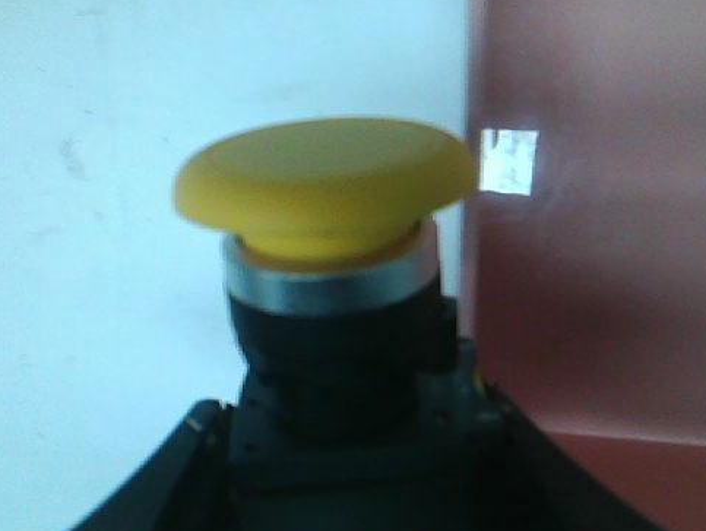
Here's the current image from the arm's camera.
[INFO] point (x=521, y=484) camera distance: 3.4 in.
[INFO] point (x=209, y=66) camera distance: 10.5 in.
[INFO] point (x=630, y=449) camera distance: 10.6 in.
